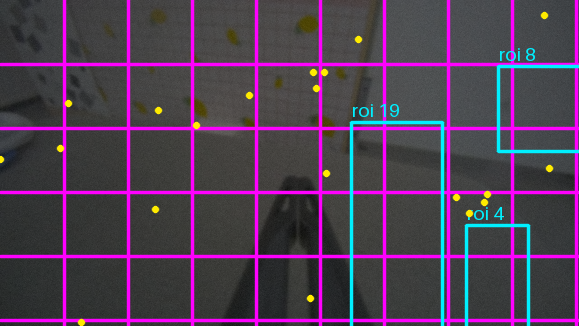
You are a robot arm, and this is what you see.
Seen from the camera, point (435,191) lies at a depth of 35.6 cm.
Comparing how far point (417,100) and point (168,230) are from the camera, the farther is point (417,100).
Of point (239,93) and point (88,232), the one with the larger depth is point (239,93).
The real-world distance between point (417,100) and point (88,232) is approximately 113.6 cm.
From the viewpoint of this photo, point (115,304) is 19.9 cm away.
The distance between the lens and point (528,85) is 83.4 cm.
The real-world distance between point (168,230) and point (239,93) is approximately 79.5 cm.
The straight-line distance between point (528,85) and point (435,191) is 92.8 cm.
